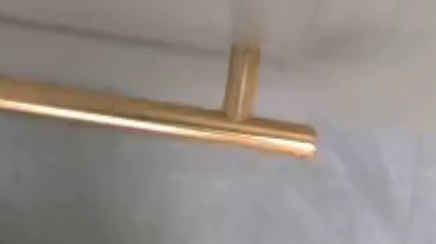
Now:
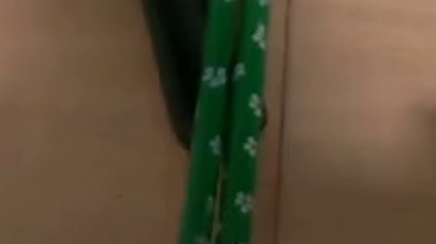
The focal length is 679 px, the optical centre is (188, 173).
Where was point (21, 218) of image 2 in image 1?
out of view
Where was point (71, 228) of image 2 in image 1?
out of view
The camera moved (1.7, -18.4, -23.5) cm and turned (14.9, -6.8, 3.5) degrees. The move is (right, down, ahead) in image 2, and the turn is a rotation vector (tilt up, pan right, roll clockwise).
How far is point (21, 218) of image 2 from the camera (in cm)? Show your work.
Same point in image 1: out of view, so can't triangulate
Depth by eye ~ 15.4 cm
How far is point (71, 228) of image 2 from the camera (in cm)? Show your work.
Same point in image 1: out of view, so can't triangulate
Depth by eye ~ 15.3 cm
